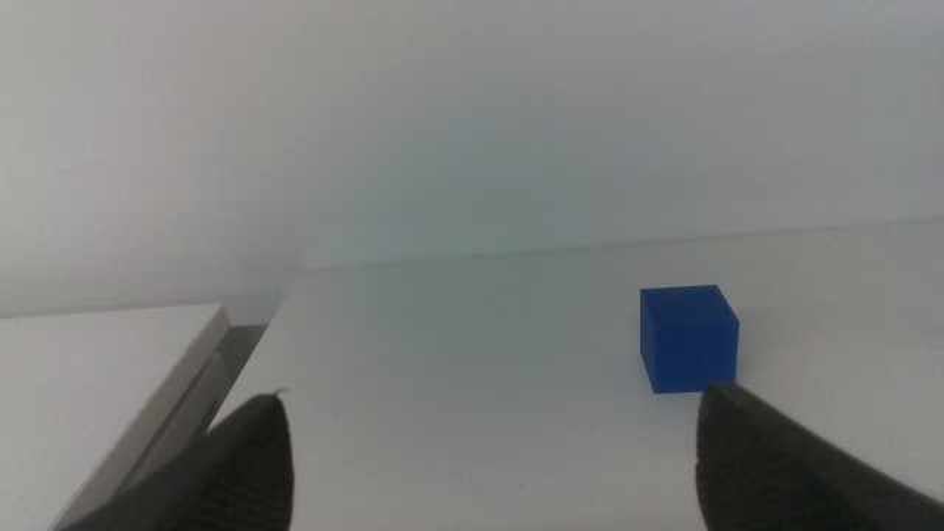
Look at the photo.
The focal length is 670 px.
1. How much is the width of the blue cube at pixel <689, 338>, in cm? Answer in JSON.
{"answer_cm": 5.7}
